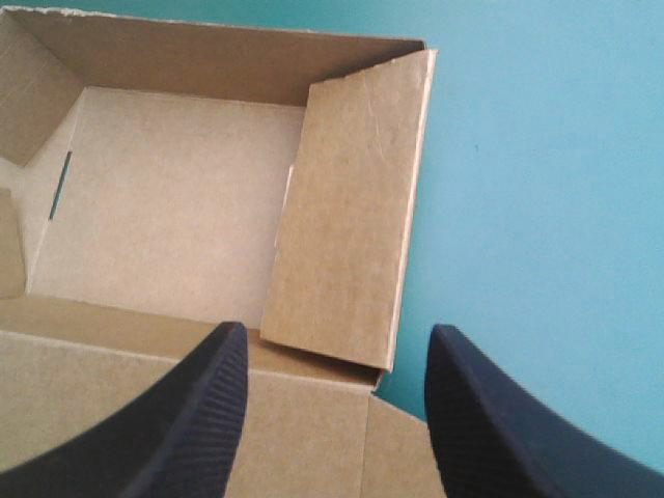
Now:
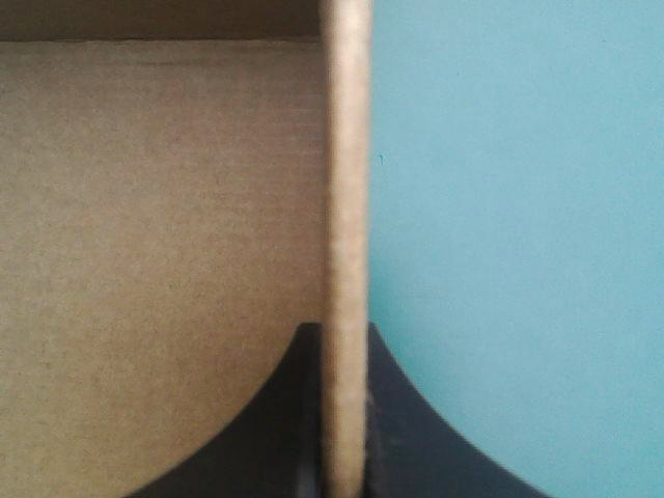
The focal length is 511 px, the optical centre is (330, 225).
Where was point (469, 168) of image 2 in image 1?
[567, 167]
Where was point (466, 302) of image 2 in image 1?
[554, 303]
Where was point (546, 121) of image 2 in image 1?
[652, 126]
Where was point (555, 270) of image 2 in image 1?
[651, 279]
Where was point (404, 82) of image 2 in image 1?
[504, 74]
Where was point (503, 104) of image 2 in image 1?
[608, 104]
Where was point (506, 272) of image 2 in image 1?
[599, 277]
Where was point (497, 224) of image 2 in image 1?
[592, 227]
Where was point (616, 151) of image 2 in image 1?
out of view
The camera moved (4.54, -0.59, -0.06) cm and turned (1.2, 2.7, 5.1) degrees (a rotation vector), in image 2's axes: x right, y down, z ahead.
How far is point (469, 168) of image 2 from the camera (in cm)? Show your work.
Same point in image 1: (567, 167)
Lens distortion: small
Without the rotation = (567, 167) rotated by (-1.2, -2.7, -5.1) degrees = (532, 160)
Disparity in x = 532 - 469 = 63 px
Pixels from centre = 532 - 330 = 202 px
Depth = (focal length * move right - pixels from centre * move ahead) / disparity = (511 * 4.54 - 202 * (-0.06)) / 63 = (2319.94 - (-12.12)) / 63 = 2332.06 / 63 = 37.0 cm
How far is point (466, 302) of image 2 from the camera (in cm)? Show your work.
Same point in image 1: (554, 303)
Lens distortion: small
Without the rotation = (554, 303) rotated by (-1.2, -2.7, -5.1) degrees = (533, 293)
Disparity in x = 533 - 466 = 67 px
Pixels from centre = 533 - 330 = 203 px
Depth = (focal length * move right - pixels from centre * move ahead) / disparity = (511 * 4.54 - 203 * (-0.06)) / 67 = (2319.94 - (-12.18)) / 67 = 2332.12 / 67 = 34.8 cm
